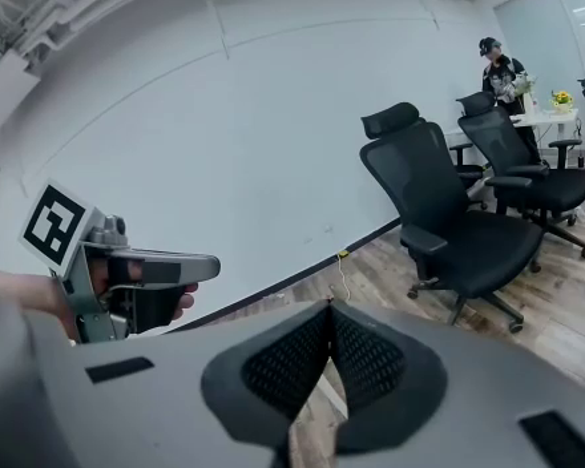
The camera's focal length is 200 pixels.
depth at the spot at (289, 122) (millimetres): 1457
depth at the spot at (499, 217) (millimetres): 649
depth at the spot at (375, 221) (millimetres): 1849
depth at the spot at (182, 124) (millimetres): 1370
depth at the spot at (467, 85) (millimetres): 1412
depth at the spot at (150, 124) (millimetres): 1335
